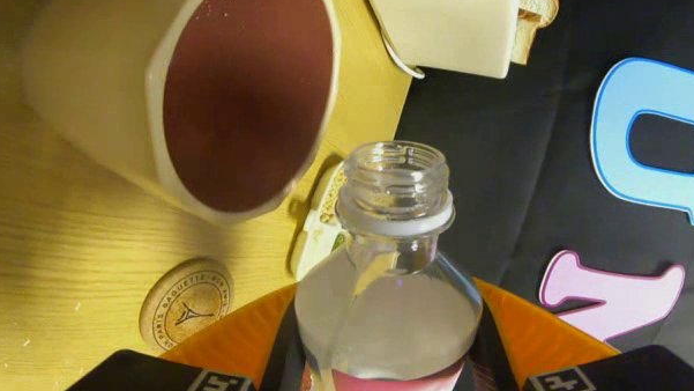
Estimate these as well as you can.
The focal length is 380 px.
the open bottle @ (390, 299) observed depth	0.109 metres
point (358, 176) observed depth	0.100 metres
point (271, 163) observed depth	0.122 metres
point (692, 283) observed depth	0.458 metres
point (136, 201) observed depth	0.198 metres
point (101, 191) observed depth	0.172 metres
